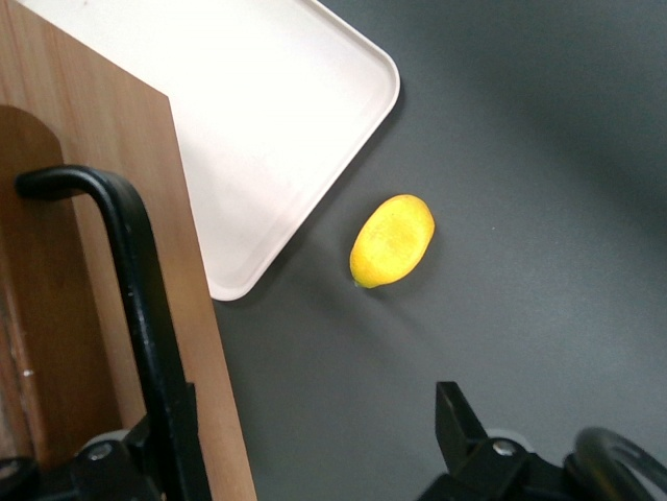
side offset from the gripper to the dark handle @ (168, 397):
4 centimeters to the left
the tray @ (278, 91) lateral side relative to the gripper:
left
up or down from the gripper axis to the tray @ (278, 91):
up
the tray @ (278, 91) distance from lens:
37 centimeters
